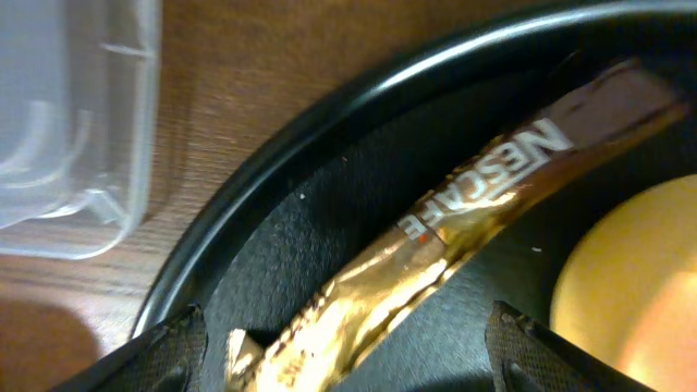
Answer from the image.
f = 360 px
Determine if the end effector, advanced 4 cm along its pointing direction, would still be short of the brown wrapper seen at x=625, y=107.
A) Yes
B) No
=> B)
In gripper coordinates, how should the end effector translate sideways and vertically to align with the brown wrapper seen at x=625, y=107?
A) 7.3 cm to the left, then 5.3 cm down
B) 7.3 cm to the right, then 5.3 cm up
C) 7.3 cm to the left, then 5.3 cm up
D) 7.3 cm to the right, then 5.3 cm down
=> B)
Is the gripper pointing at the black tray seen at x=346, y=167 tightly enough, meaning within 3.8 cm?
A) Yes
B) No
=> A)
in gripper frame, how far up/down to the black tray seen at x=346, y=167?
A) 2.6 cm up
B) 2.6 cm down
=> A)
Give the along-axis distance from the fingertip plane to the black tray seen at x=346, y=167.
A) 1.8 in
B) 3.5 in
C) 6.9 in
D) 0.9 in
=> A)
